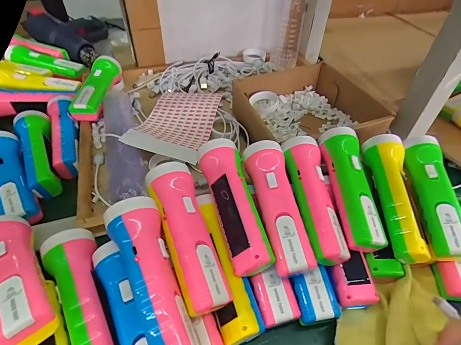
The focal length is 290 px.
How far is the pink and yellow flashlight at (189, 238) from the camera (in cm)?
30.6
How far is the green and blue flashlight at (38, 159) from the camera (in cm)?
44.2
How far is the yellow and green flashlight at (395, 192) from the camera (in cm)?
35.5
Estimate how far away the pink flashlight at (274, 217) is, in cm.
33.9
